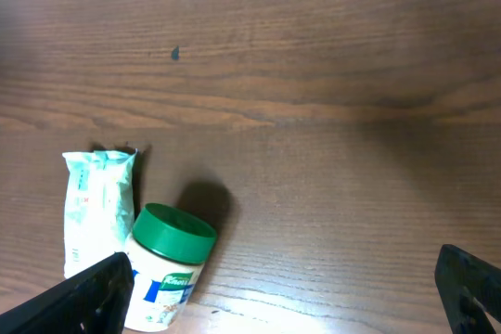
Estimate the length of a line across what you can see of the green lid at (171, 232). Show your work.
Real size ≈ 6.3 cm
Opposite edges: (137, 219), (211, 249)
Size in pixels = √((211 − 137)² + (249 − 219)²) = 80 px
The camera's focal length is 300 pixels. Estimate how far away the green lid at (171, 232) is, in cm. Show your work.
Depth = focal length × real size / size in pixels = 300 × 6.3 / 80 = 23.6 cm
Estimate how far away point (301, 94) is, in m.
0.288
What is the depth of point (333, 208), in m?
0.265
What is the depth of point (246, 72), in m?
0.304
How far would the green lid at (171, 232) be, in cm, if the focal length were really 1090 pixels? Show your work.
Depth = focal length × real size / size in pixels = 1090 × 6.3 / 80 = 85.8 cm
